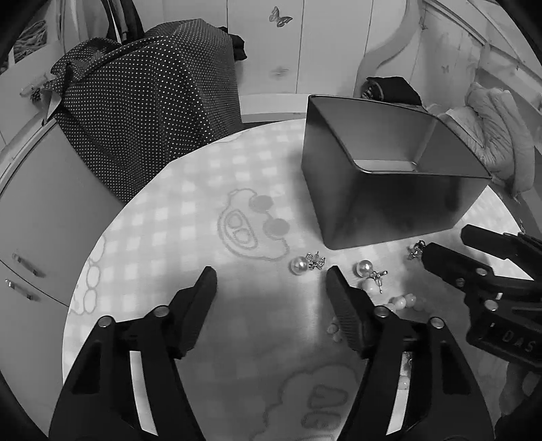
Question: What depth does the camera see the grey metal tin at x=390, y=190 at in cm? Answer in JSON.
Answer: {"estimate_cm": 9.1}

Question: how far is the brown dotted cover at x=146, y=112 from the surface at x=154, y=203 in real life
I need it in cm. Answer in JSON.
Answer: {"estimate_cm": 40.0}

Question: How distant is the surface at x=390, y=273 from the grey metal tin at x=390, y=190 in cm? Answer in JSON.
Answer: {"estimate_cm": 6.5}

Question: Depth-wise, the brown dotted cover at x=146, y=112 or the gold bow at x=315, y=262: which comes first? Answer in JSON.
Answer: {"estimate": "gold bow"}

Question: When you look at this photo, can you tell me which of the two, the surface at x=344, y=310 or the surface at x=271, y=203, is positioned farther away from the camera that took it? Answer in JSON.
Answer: {"estimate": "surface at x=271, y=203"}

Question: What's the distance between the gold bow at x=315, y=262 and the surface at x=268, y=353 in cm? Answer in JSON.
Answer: {"estimate_cm": 6.4}

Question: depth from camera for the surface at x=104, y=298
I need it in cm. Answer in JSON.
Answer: {"estimate_cm": 10.8}

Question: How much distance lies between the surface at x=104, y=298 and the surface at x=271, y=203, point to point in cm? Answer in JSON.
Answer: {"estimate_cm": 15.1}

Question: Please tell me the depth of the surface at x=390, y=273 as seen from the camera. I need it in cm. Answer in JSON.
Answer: {"estimate_cm": 12.3}

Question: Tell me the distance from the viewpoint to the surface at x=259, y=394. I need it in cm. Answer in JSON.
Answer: {"estimate_cm": 8.2}

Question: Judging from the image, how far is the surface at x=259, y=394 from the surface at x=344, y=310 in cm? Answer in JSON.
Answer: {"estimate_cm": 6.5}

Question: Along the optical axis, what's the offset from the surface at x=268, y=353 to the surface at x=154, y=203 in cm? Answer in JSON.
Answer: {"estimate_cm": 6.4}

